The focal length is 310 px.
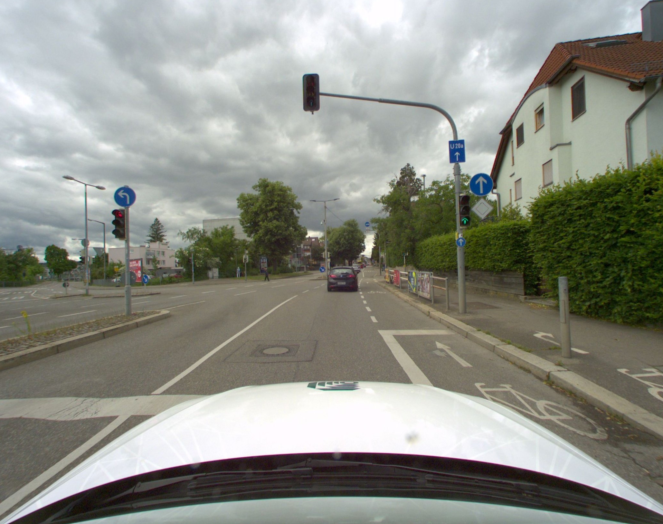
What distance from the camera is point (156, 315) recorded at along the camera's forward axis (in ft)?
29.8

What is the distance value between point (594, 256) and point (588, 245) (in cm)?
29

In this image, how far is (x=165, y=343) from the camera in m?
6.30

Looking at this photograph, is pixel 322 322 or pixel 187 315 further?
pixel 187 315

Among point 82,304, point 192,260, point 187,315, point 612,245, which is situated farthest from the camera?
point 192,260

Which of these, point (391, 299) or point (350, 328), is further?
point (391, 299)

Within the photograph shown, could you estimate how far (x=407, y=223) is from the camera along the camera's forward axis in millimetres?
21706

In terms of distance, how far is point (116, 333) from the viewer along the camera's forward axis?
7.33m

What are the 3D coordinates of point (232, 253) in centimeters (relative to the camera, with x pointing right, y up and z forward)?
(-1572, 125, 4921)

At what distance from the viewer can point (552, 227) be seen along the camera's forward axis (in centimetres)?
755

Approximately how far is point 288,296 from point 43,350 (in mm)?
10006

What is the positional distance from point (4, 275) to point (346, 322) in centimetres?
7832

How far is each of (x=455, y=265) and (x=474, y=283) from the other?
5.07 feet

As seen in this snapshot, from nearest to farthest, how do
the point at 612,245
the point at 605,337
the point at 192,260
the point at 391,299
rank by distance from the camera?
1. the point at 605,337
2. the point at 612,245
3. the point at 391,299
4. the point at 192,260

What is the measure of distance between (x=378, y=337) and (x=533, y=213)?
5.37 metres

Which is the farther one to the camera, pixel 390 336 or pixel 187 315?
pixel 187 315

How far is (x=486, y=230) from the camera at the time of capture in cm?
1112

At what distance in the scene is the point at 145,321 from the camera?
8473 millimetres

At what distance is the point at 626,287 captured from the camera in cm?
590

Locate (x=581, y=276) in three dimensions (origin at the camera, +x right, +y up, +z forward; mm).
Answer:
(5568, -309, 7026)

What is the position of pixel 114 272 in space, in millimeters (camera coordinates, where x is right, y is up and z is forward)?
(-29881, -1426, 42625)

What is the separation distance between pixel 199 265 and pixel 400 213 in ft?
84.3

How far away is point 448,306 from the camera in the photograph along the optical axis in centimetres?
928
